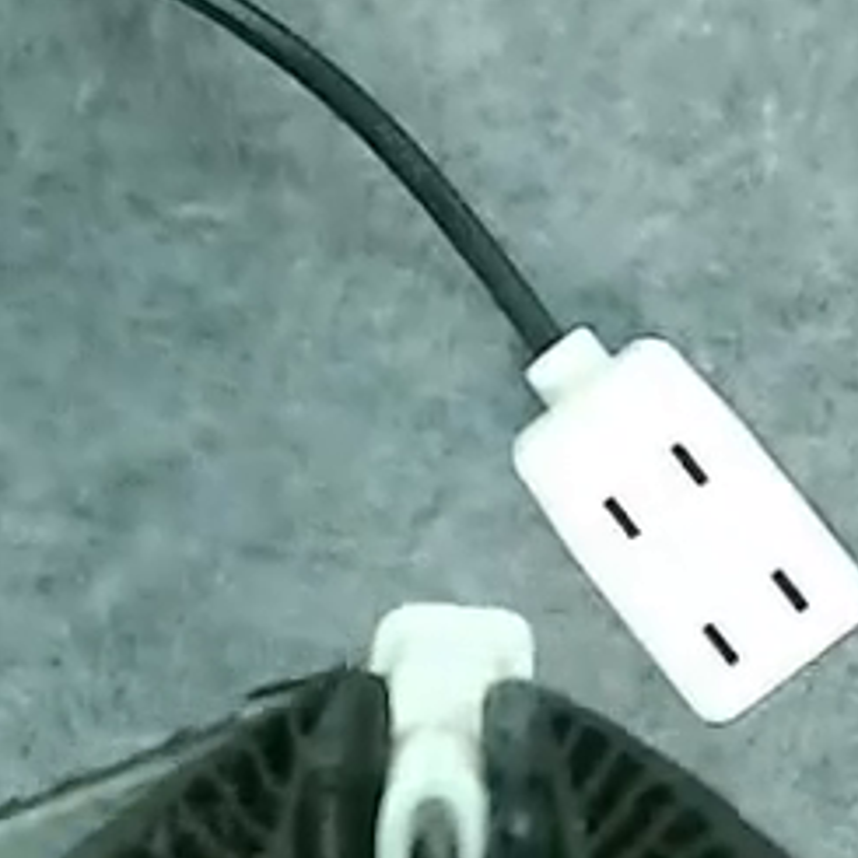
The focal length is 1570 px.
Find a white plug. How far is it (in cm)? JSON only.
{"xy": [660, 488], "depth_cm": 21.4}
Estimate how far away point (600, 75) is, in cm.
23.6
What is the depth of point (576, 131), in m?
0.237
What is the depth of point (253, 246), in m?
0.247
